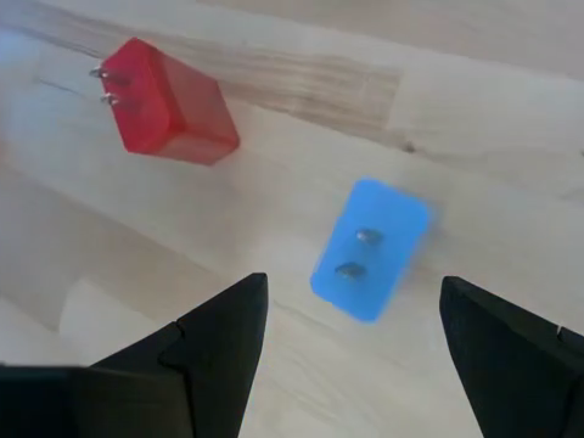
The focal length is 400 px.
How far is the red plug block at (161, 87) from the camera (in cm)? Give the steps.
Real size ~ 5.7 cm
Edge pixels: (143, 40), (189, 161)
Size in the image = sqrt((189 - 143)**2 + (161 - 40)**2) = 129 px
Depth = focal length * real size / size in the image = 400 * 5.7 / 129 = 17.7 cm
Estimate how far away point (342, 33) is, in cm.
19.4
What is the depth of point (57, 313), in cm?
27.3
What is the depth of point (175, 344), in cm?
6.5
